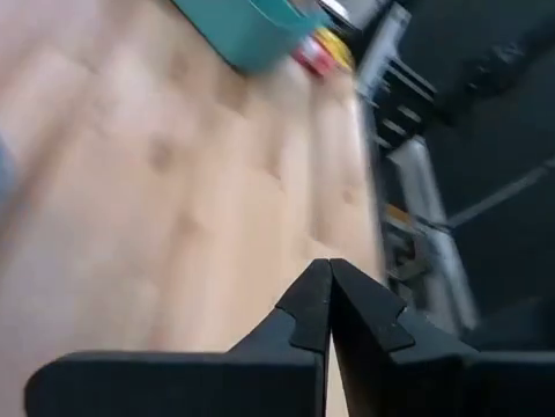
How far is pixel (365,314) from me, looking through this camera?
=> 7.1 centimetres
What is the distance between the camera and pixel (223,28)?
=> 40.5 centimetres
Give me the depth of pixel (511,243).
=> 155.0 centimetres
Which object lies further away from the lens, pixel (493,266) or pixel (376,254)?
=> pixel (493,266)
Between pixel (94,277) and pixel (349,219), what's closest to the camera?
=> pixel (94,277)
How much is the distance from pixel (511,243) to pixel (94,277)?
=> 173.2 centimetres
